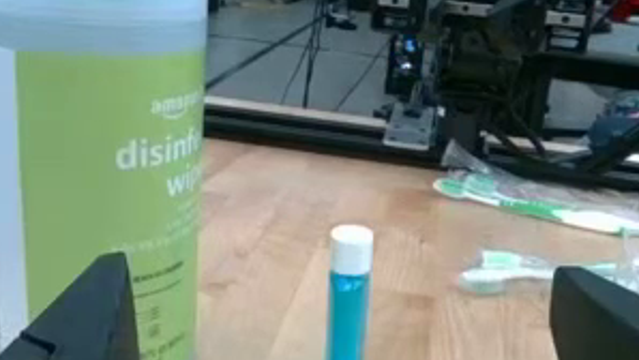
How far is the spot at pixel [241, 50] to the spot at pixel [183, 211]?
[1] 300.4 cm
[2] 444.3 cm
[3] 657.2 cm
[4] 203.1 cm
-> 2
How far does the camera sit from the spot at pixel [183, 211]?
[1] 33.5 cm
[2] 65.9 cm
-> 1
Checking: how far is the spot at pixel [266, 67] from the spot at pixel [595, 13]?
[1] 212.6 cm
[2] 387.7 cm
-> 2
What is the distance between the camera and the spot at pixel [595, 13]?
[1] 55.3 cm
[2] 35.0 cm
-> 1
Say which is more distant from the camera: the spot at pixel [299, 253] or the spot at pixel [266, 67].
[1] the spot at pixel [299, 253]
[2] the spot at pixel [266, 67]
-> 2
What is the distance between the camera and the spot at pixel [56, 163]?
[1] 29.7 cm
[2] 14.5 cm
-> 1
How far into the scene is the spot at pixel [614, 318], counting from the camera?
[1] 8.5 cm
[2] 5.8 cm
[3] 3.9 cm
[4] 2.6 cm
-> 1
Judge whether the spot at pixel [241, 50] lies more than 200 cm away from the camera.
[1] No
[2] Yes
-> 2
